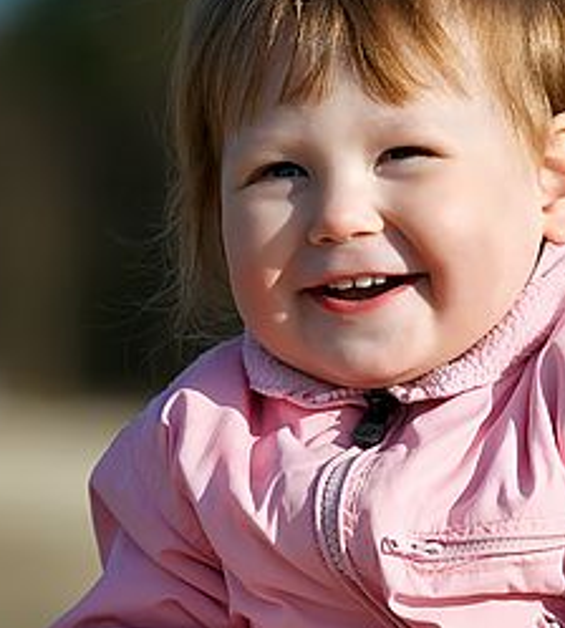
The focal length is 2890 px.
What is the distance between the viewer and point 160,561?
303cm

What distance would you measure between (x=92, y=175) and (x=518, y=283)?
117 ft

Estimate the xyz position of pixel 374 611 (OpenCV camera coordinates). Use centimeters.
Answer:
(9, 29, 281)

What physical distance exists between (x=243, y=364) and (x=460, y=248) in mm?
301

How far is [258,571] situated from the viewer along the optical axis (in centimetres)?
289

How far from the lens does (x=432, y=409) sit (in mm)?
2928

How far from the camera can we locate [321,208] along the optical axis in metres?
2.91

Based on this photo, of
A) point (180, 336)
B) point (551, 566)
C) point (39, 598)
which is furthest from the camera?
point (39, 598)

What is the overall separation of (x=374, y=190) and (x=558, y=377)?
0.87 ft

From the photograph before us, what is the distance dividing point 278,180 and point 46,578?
1656 cm

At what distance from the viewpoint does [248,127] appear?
9.77ft

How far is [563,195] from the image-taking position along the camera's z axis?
3.06 m

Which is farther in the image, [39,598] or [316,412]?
[39,598]

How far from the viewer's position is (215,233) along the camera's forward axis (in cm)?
324

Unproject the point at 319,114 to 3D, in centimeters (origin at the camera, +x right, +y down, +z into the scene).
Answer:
(4, -20, 293)

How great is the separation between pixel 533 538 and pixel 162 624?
45cm

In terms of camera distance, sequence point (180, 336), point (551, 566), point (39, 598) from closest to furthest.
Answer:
point (551, 566) < point (180, 336) < point (39, 598)

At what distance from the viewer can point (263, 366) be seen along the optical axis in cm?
304

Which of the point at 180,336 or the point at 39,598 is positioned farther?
the point at 39,598

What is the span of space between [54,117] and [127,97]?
1855mm

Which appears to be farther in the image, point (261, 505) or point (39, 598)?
point (39, 598)

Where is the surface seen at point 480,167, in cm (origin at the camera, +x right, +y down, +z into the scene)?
(20, -15, 293)

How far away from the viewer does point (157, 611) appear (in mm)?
3017
